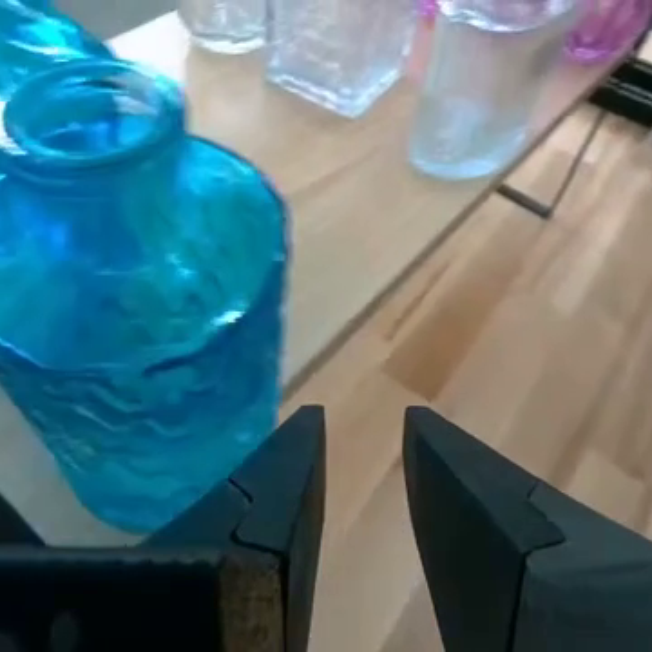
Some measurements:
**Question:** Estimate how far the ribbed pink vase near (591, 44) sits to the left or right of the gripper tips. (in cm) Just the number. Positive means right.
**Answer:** 12.9

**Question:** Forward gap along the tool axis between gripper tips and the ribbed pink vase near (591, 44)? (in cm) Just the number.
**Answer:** 23.5

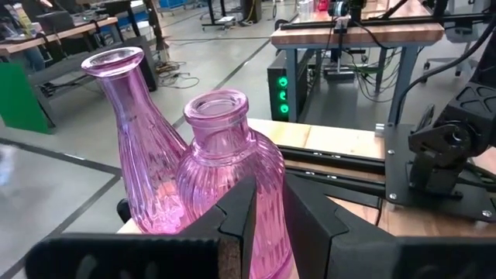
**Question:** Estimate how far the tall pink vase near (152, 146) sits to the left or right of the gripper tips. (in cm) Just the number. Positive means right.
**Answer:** -7.4

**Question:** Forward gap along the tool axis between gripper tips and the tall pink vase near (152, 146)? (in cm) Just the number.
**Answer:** 5.6

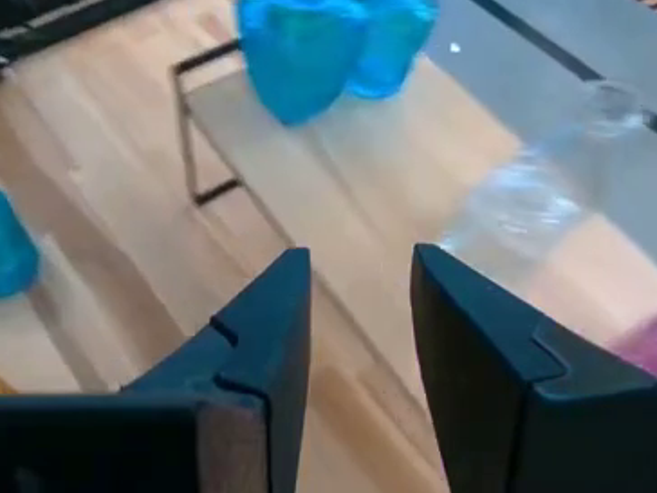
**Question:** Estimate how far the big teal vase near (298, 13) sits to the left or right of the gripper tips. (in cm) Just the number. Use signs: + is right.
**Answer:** -1.6

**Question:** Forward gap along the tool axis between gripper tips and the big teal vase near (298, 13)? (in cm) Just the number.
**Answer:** 27.5

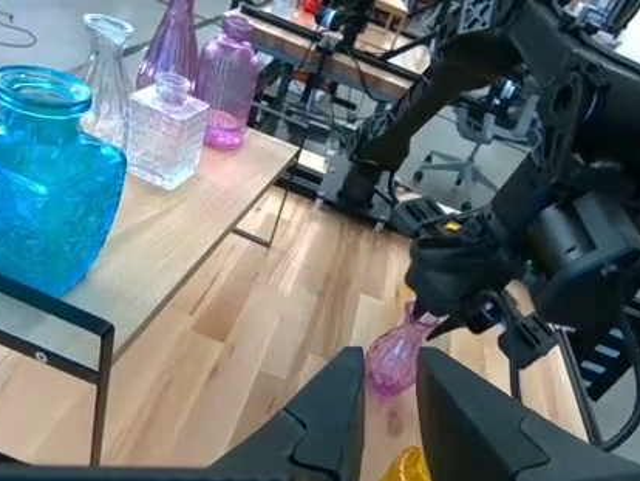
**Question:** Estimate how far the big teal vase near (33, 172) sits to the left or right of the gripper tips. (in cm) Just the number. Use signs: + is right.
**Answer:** -17.1

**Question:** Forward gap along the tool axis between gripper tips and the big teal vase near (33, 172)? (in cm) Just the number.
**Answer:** 15.8

